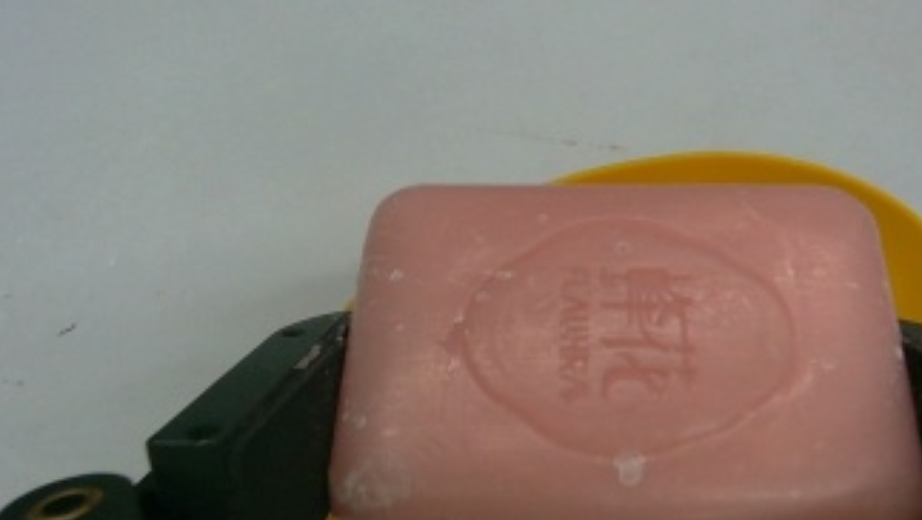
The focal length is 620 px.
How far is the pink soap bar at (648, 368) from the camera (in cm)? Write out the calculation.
Real span ≈ 7.3 cm
Edge pixels: (346, 368), (903, 368)
Apparent span = 903 - 346 = 557 px
Depth = focal length × real span / apparent span = 620 × 7.3 / 557 = 8.1 cm
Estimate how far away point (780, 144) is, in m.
0.197
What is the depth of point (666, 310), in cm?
8.1
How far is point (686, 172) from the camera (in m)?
0.128
